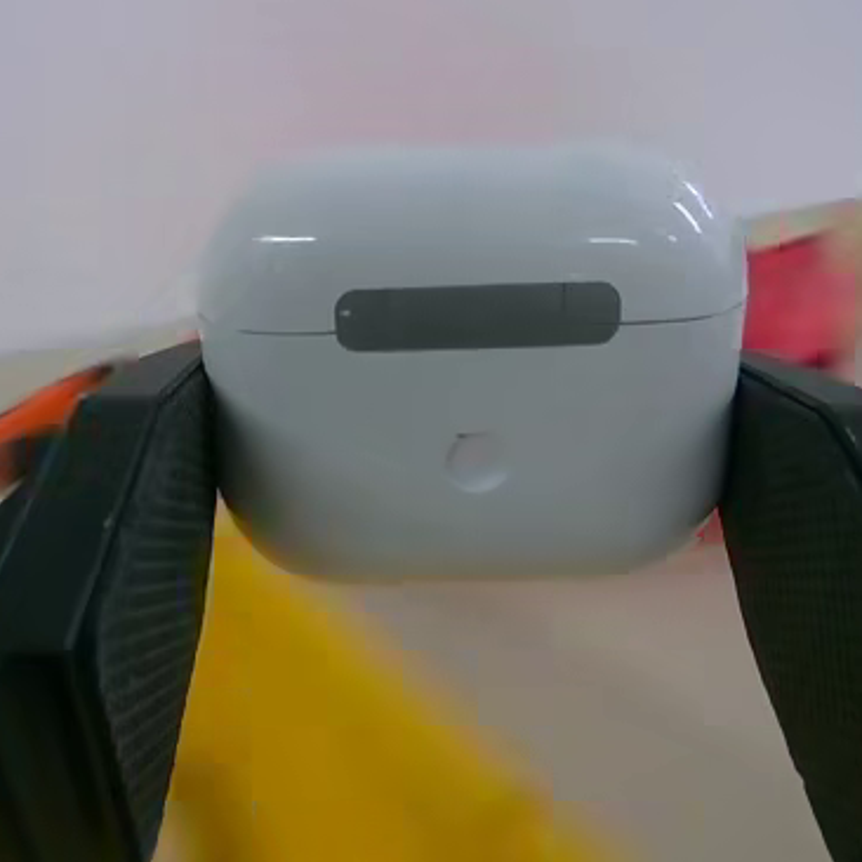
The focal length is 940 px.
74 mm: is the white case wider than that? Yes or no?
Answer:
No
Looking at this photo, what's the depth of the white case, in mm? Leave out the unit.
Answer:
84
